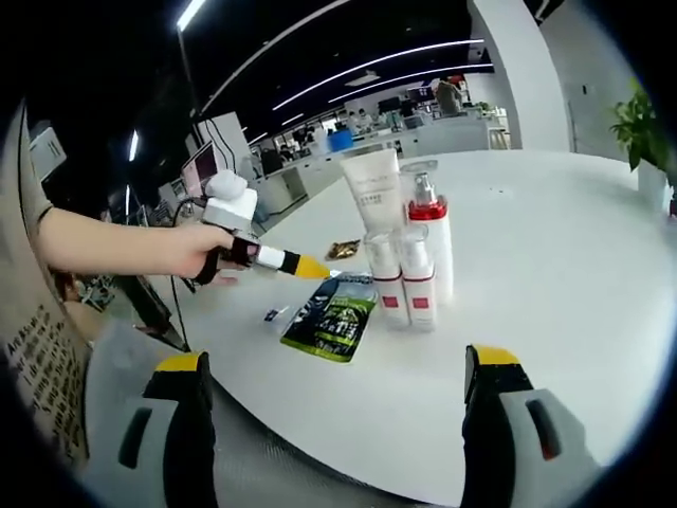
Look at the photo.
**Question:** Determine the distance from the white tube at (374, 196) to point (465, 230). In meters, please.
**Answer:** 0.242

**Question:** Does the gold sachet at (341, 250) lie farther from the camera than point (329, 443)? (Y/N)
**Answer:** Y

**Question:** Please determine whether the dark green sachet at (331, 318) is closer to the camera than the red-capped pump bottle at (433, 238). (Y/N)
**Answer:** N

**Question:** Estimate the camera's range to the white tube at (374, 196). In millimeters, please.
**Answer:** 217

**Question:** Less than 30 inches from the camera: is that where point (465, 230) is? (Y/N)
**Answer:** Y

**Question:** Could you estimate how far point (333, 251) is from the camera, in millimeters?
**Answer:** 460

